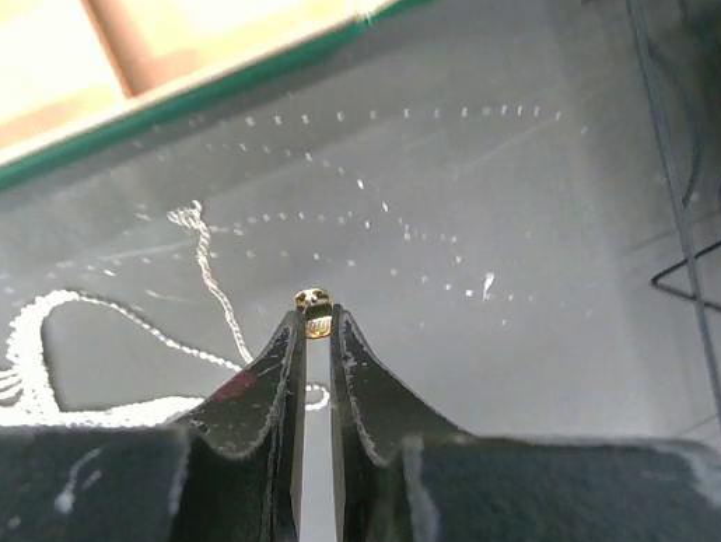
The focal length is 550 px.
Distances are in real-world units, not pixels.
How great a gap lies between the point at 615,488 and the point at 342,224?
0.219 m

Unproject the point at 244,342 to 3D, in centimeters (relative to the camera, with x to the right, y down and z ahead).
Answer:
(-5.3, 3.2, 24.8)

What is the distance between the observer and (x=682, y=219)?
0.961 ft

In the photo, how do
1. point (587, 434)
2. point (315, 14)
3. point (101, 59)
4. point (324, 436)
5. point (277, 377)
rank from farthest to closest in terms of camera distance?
point (587, 434)
point (324, 436)
point (315, 14)
point (101, 59)
point (277, 377)

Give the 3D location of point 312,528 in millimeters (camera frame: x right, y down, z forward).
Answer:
(-24, 129, 278)

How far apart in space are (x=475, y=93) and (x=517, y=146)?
33mm

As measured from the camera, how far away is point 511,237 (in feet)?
0.888

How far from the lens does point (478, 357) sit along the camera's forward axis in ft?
0.918

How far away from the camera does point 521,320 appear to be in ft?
0.924

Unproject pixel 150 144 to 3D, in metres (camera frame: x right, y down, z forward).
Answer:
(-0.087, -0.052, 0.221)

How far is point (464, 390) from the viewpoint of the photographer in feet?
0.925

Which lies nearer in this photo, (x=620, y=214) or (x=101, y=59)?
(x=101, y=59)

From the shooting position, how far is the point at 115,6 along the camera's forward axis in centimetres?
20.3

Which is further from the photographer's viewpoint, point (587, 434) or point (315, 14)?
point (587, 434)

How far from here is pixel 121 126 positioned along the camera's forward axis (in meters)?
0.181

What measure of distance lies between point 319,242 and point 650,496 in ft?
0.718

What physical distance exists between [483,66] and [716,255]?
0.552ft

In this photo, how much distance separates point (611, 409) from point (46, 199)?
29.9 cm

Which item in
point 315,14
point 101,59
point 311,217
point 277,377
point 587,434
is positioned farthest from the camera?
point 587,434

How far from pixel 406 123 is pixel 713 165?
169 millimetres

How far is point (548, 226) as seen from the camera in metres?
0.275

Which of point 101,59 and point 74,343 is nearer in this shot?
point 101,59

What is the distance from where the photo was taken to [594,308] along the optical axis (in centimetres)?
29.1
